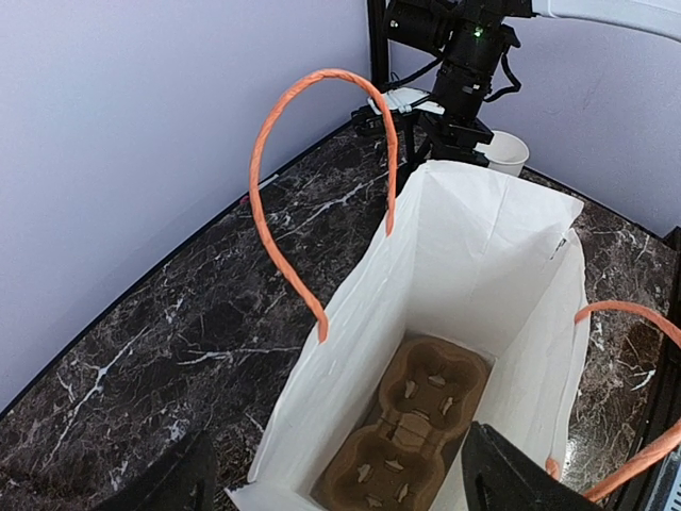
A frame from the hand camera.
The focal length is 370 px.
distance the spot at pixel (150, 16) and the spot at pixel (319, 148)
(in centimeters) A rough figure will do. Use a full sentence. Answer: The real-world distance between the spot at pixel (150, 16) and the spot at pixel (319, 148) is approximately 41 cm.
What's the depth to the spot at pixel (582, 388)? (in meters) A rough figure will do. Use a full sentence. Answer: The spot at pixel (582, 388) appears at a camera distance of 0.36 m.
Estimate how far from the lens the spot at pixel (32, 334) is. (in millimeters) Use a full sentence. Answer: The spot at pixel (32, 334) lies at roughly 438 mm from the camera.
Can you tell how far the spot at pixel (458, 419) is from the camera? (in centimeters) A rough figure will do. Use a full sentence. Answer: Relative to the camera, the spot at pixel (458, 419) sits at a depth of 34 cm.
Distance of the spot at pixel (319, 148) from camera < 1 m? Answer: Yes.
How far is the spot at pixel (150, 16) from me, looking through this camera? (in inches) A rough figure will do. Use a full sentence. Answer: From the lens, the spot at pixel (150, 16) is about 15 in away.
